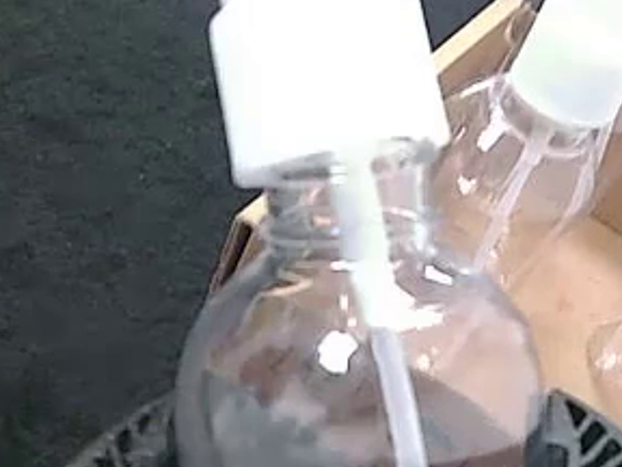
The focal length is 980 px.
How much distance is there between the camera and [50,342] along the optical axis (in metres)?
0.256

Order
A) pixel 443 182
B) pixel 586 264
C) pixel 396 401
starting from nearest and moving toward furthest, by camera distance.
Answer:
pixel 396 401 < pixel 443 182 < pixel 586 264

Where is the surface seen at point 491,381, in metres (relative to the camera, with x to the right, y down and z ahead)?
(0.023, 0.019, 0.124)

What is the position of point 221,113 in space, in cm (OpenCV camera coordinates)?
(-3.1, -4.1, 34.5)

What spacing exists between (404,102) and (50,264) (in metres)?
0.172

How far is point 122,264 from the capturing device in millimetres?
280

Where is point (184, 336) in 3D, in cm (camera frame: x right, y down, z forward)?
(-3.5, 2.8, 27.0)

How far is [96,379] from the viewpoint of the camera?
25.2 cm

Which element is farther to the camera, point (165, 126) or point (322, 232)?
point (165, 126)

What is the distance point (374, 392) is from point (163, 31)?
10.83 inches

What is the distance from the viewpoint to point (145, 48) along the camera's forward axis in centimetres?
35.9

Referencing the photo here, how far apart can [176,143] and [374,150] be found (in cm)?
21.1

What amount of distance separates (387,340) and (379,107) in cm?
2.9

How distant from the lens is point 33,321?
25.9 centimetres

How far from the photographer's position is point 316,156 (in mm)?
122

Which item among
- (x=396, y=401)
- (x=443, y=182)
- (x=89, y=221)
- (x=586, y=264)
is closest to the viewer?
(x=396, y=401)

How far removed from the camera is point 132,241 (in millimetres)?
288

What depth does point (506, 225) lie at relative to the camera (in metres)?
0.231

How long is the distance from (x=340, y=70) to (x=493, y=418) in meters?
0.048

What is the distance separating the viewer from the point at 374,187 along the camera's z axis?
124mm

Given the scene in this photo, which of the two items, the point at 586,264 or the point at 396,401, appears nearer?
the point at 396,401

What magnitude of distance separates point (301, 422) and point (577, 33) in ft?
0.375

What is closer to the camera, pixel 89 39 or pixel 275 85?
pixel 275 85
